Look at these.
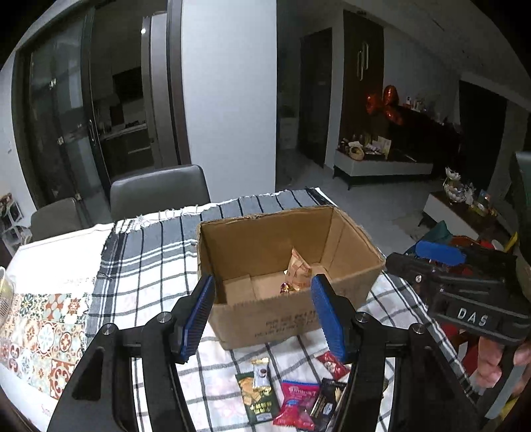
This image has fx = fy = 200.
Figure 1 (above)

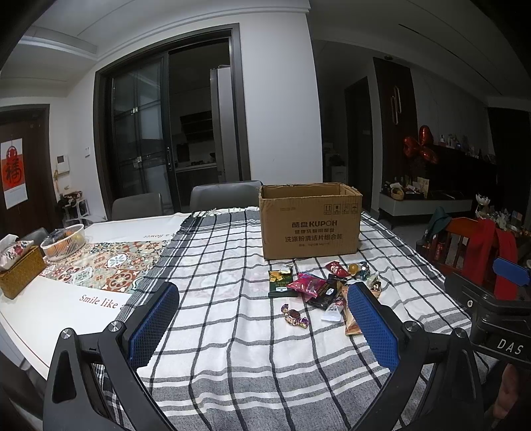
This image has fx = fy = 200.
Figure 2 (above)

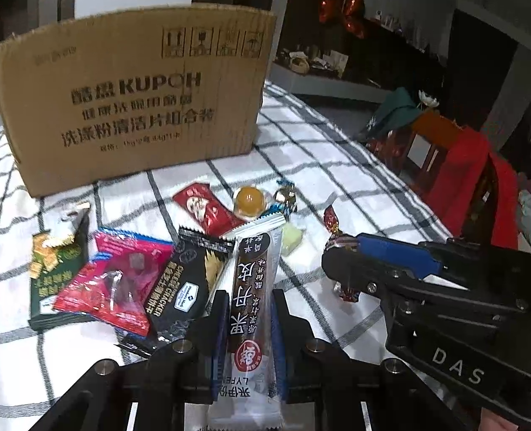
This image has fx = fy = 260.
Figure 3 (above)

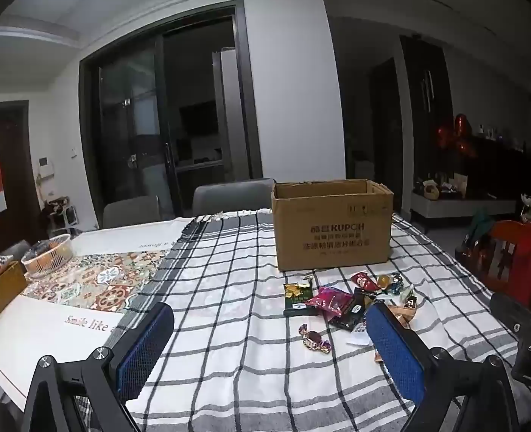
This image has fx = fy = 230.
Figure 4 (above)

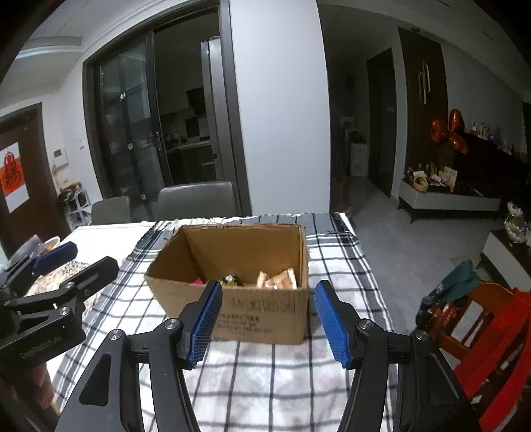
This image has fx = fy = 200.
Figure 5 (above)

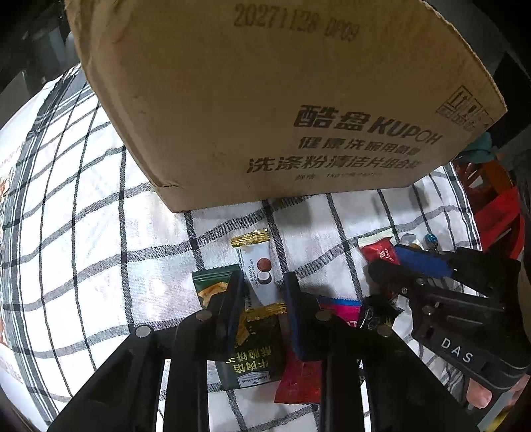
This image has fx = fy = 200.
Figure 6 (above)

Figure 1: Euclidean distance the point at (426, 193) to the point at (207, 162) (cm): 301
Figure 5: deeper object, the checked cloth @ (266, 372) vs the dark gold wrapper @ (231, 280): dark gold wrapper
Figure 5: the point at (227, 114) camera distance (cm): 127
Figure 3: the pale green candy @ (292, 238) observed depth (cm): 20
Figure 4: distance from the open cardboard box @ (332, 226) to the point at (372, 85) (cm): 358
